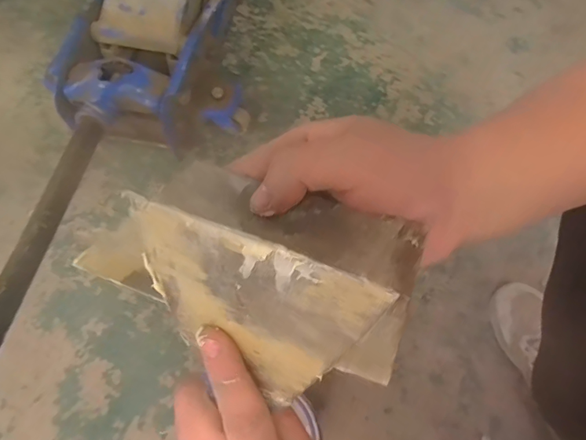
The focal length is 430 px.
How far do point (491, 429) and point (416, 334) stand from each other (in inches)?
6.91

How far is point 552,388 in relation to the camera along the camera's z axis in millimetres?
496

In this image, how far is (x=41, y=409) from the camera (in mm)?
636

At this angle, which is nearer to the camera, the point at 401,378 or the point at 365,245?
the point at 365,245

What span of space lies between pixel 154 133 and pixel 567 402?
673 millimetres

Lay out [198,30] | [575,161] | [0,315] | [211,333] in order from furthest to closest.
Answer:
[198,30]
[0,315]
[575,161]
[211,333]

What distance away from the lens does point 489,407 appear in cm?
67.3

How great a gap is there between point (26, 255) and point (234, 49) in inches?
21.84

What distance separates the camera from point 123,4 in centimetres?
67.1

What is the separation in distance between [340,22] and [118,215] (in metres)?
0.590

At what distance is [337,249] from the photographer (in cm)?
19.3

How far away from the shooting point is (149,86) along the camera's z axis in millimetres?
622

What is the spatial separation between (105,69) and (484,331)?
0.717 m

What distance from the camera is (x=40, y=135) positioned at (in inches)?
29.95

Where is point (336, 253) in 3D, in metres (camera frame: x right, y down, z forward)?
(0.019, 0.015, 0.191)

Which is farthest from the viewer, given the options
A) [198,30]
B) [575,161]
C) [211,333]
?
[198,30]

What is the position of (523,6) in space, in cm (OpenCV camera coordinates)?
(50.3, -46.5, 93.5)

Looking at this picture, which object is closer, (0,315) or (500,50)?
(0,315)

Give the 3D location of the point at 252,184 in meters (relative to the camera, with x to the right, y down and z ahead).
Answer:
(-0.021, -0.018, 0.218)

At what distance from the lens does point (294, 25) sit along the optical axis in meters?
0.885

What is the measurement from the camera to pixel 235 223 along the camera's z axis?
0.205 metres

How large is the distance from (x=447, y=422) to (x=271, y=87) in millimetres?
653

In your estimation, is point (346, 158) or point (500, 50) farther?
point (500, 50)
